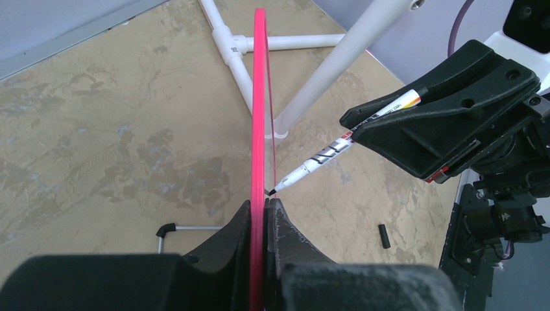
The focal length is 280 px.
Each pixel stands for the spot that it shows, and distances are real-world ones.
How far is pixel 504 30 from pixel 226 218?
1.179 ft

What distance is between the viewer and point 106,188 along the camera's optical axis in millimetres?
350

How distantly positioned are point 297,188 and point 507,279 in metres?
0.500

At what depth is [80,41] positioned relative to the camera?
0.415 meters

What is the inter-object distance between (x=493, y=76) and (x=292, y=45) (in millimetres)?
435

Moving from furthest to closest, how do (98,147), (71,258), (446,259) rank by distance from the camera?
(446,259), (98,147), (71,258)

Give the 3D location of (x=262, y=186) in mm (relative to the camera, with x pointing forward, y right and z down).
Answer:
(128, -8, 13)

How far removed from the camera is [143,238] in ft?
1.131

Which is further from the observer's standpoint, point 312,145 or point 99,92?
point 312,145

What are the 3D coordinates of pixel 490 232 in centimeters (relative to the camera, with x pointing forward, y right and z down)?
(54.3, 41.7, 14.8)

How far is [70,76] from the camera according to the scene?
0.384 meters

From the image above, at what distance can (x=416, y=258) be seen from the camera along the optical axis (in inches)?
19.85

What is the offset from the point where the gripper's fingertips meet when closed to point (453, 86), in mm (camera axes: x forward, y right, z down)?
(60, 139, -78)

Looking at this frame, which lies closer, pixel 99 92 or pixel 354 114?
pixel 354 114

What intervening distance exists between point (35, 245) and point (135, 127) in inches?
7.02

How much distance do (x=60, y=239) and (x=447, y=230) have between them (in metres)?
0.647

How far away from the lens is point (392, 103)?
0.634ft

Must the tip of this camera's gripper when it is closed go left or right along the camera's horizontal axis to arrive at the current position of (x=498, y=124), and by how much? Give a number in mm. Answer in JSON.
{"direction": "right", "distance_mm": 170}

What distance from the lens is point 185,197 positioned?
0.384 m

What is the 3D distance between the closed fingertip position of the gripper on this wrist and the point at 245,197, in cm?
27.7

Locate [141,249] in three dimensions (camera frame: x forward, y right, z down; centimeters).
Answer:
(34.0, -16.9, 11.3)

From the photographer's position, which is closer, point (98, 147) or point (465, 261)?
point (98, 147)

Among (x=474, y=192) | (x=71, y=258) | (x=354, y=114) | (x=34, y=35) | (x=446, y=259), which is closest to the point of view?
(x=71, y=258)

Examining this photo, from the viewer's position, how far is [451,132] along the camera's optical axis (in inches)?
8.12

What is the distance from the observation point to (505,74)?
0.186 meters

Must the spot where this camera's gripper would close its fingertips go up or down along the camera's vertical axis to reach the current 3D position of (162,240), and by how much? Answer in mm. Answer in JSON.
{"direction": "down", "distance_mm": 81}

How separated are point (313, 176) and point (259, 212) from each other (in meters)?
0.369
